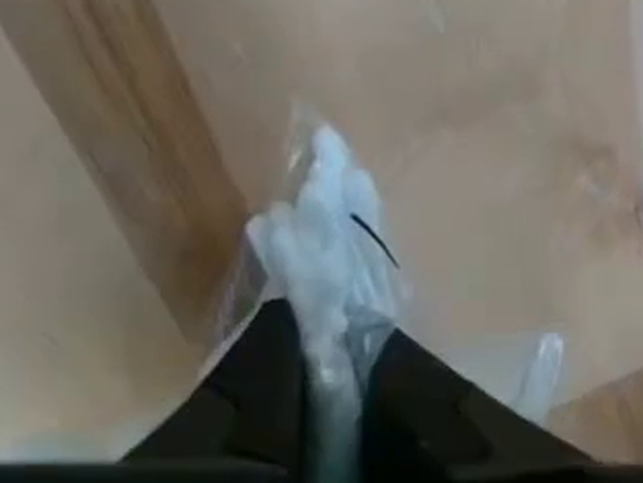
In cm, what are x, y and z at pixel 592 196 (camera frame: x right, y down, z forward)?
(4.8, -0.8, 12.5)

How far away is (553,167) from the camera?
119 millimetres

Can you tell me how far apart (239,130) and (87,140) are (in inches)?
0.90

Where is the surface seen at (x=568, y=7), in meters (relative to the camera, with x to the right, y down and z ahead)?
(0.038, -0.036, 0.105)

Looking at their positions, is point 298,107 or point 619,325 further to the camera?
point 619,325

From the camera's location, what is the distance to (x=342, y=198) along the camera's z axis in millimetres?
110

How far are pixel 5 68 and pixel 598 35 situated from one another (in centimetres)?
9.0

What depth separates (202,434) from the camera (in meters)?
0.063

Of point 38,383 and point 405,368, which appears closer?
point 405,368

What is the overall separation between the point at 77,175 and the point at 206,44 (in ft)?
0.091

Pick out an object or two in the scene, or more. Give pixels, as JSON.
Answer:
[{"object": "white-and-clear crinkly packet", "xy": [315, 251]}]

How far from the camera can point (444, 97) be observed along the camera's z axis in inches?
4.21

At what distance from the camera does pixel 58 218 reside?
0.328 ft

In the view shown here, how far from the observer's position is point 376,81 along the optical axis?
0.103 meters

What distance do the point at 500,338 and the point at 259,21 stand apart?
0.261 ft

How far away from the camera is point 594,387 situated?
151 mm

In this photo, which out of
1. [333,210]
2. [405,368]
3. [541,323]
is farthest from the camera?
[541,323]

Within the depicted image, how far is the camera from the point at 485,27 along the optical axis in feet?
0.338
